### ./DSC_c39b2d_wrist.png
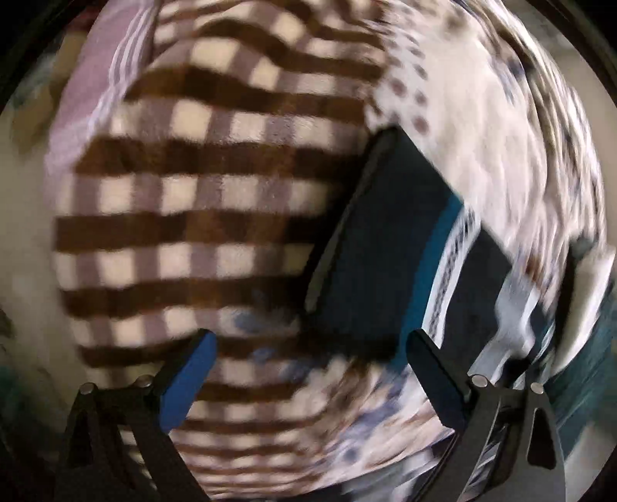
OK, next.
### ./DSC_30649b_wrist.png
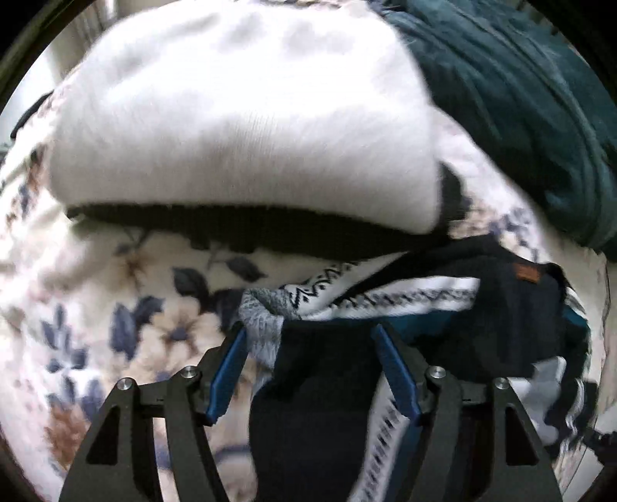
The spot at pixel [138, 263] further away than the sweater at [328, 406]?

yes

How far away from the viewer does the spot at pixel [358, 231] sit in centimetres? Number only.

13.5

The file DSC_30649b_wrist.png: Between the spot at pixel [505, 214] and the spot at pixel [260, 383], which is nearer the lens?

spot at pixel [260, 383]

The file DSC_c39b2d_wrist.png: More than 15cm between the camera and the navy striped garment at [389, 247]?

no

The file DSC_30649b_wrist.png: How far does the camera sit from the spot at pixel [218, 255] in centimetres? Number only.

14.4

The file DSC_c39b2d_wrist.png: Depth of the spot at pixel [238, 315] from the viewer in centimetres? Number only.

11.3

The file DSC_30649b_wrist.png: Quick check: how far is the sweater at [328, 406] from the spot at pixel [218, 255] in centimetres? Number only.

11.2

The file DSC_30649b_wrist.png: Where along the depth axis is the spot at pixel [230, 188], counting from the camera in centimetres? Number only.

10.4

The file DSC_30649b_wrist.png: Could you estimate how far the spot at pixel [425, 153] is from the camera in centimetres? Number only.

10.6

